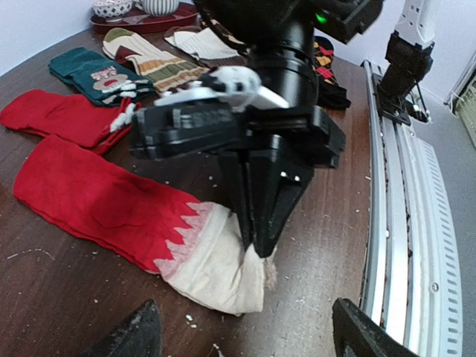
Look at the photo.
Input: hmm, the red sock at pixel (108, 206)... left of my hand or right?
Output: left
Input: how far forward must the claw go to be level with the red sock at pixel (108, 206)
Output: 93 millimetres
